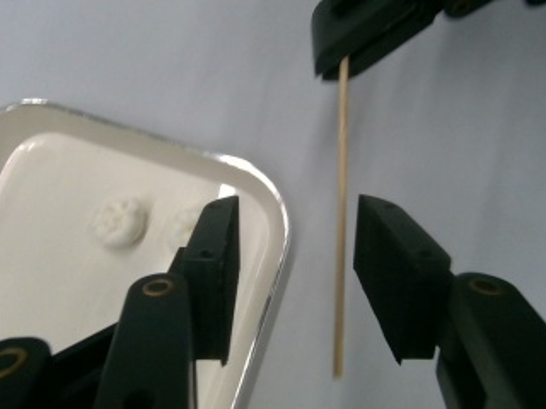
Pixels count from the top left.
**Question:** Report the depth value at the point at (369,137). Measure in centimetres. Tell me briefly.
**Answer:** Maybe 17.7 cm.

**Question:** camera distance: the point at (89,253) less than the point at (394,215)? True or false?
**Answer:** False.

**Question:** Distance from camera: which is greater, the point at (103,282) or the point at (145,46)? Answer in a sentence.
**Answer:** It would be the point at (145,46).

